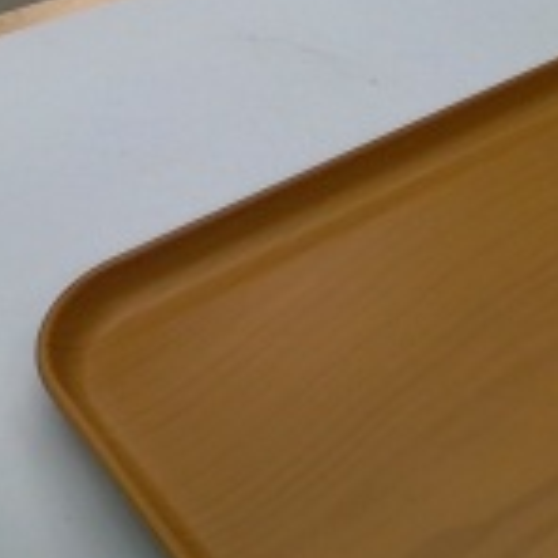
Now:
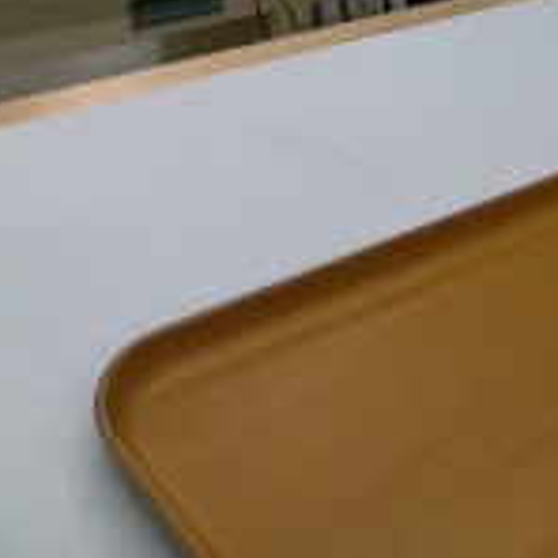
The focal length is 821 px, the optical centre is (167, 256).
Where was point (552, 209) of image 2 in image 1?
[549, 100]
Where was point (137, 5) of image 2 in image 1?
out of view
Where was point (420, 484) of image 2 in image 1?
[402, 417]
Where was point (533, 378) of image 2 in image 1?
[529, 290]
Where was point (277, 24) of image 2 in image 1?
out of view
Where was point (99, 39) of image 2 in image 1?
out of view
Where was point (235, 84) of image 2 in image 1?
out of view
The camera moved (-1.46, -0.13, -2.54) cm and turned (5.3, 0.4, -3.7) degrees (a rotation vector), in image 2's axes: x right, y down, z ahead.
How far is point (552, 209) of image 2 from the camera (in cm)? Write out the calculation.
Match in image 1: (549, 100)
Lens distortion: small
With the camera's turn undone = (549, 100) rotated by (-5.3, -0.4, 3.7) degrees = (544, 202)
Parallax in x = 544 - 552 = -8 px, too small to triangulate
Depth by eye: about 30.5 cm
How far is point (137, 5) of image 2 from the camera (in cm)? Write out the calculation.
Match in image 1: out of view, so can't triangulate
Depth by eye: about 153.5 cm
